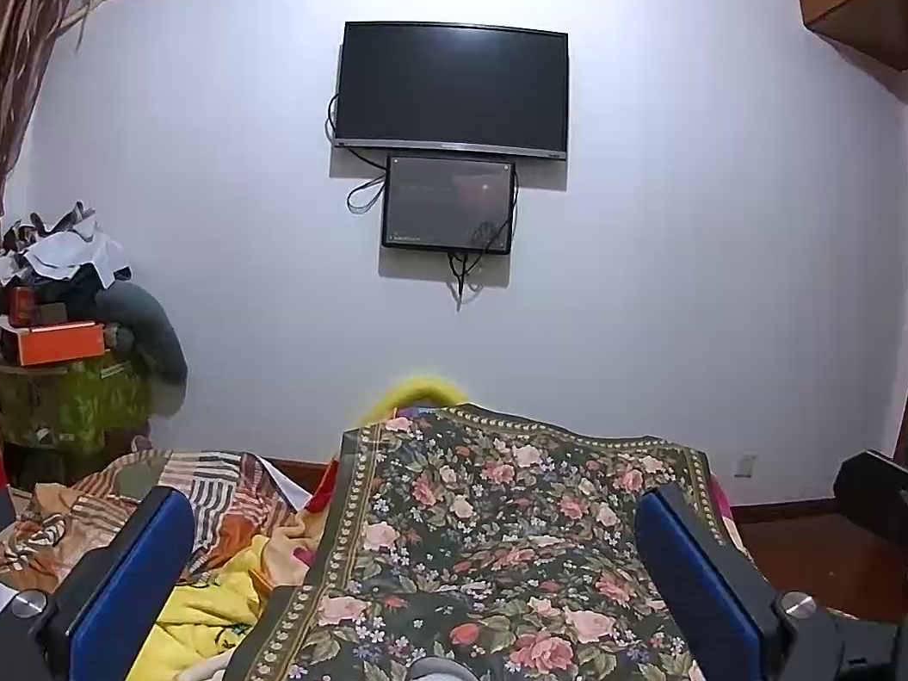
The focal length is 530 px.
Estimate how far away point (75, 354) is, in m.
1.304
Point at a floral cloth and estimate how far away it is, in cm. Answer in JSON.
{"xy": [478, 538], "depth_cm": 76.4}
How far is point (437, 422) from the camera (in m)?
0.981
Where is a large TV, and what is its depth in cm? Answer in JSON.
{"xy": [458, 87], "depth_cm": 148.7}
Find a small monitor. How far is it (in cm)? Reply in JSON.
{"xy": [444, 204], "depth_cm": 153.6}
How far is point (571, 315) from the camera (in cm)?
164.4
